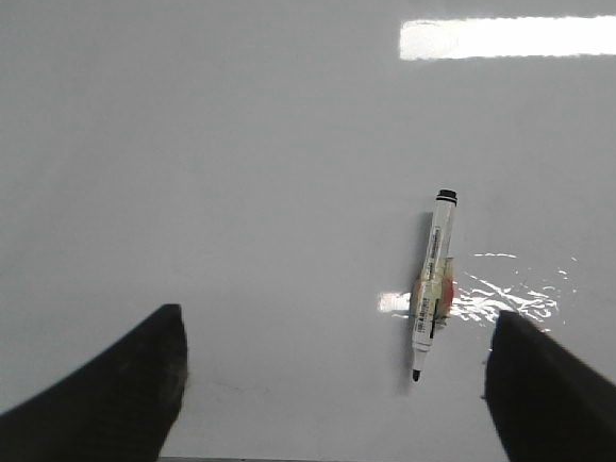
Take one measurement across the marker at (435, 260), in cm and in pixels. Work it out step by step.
Physical span: about 13.4 cm
Edge pixels: (412, 373), (450, 191)
Apparent span = sqrt((450 - 412)^2 + (373 - 191)^2) = 186 px
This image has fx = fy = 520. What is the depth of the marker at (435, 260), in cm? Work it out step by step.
Depth = focal length * physical span / apparent span = 520 * 13.4 / 186 = 37.5 cm
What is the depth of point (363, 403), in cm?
38.2
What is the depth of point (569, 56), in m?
0.45
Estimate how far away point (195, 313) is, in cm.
39.8
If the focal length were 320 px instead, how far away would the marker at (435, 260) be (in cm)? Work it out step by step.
Depth = focal length * physical span / apparent span = 320 * 13.4 / 186 = 23.1 cm
